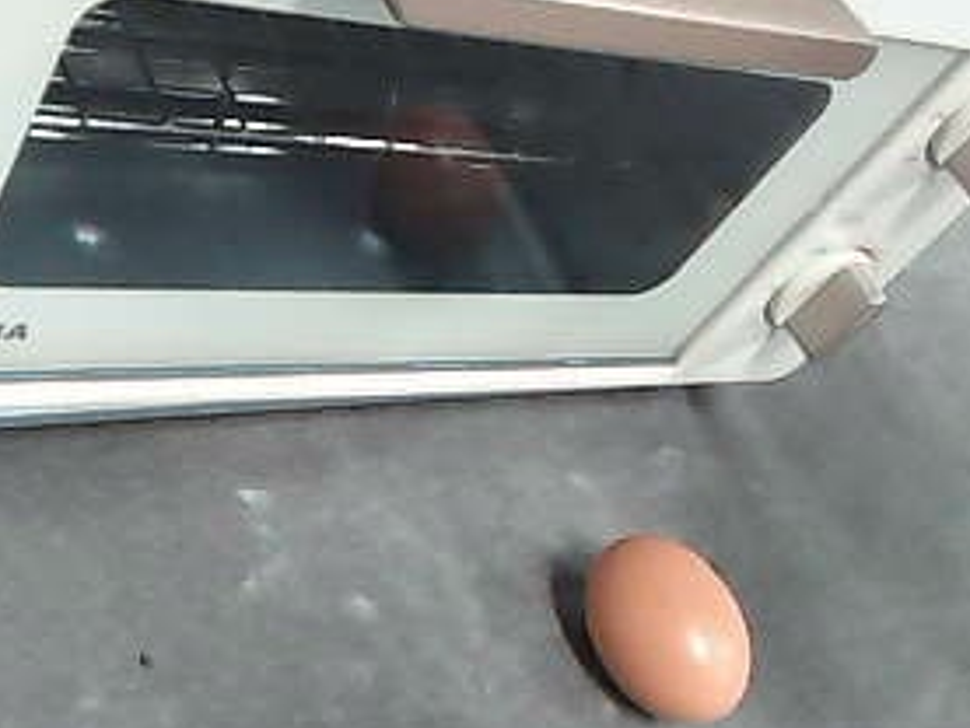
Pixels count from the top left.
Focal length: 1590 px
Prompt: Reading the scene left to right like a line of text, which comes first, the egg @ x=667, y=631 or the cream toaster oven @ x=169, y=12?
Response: The cream toaster oven.

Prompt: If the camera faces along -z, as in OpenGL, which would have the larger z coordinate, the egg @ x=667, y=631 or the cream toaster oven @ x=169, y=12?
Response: The cream toaster oven.

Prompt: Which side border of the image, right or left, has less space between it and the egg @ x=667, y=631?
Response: Right.

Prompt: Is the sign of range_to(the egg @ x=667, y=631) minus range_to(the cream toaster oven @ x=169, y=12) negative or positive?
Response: Positive.

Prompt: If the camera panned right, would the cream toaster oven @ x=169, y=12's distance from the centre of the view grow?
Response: Yes.

